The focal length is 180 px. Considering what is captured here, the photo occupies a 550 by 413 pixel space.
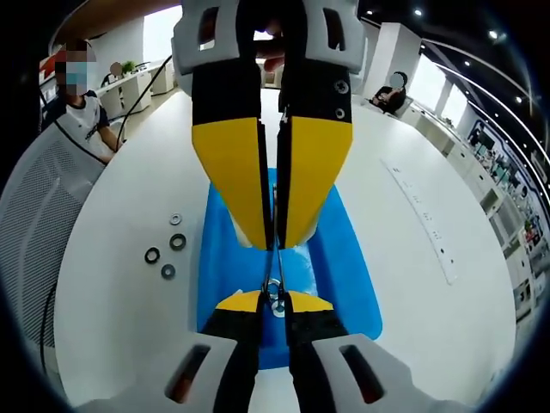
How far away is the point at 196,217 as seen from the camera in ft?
0.63

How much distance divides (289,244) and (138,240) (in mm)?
185

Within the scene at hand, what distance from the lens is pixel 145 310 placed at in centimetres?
11.6

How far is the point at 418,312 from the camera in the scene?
14.4cm

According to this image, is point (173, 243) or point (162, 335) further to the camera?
point (173, 243)

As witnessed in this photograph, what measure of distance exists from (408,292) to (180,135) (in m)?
0.45

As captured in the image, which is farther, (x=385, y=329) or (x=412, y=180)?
(x=412, y=180)

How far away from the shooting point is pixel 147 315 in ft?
0.37

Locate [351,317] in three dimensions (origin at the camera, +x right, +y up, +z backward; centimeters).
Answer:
(6.1, -8.7, -12.1)

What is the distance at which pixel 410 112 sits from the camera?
77.34 inches

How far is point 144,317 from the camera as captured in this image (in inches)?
4.41

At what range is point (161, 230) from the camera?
0.17 m

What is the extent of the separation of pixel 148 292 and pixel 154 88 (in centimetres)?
429.7

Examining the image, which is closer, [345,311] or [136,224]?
[345,311]

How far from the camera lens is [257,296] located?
0.09 meters

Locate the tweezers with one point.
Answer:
(279, 265)

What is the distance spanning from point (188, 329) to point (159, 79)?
428.7 cm

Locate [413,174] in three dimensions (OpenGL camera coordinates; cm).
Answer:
(33.0, 8.7, -34.2)
